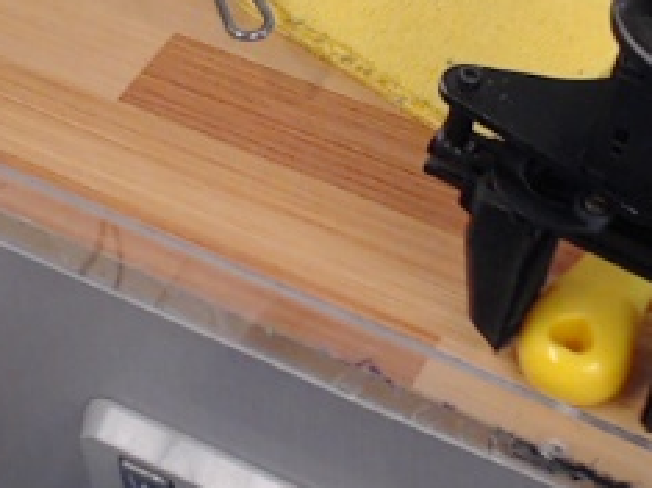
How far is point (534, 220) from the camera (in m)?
0.369
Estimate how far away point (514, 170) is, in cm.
37.4
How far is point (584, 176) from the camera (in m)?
0.356
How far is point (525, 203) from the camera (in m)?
0.372
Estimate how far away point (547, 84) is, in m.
0.374
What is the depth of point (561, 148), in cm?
36.1
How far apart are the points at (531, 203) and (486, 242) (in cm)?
1.5
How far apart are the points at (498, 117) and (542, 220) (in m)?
0.030
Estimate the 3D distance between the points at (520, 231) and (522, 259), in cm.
1.0
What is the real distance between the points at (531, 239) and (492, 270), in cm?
1.3
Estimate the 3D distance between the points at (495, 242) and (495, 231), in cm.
0.3
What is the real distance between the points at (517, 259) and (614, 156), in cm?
4.2
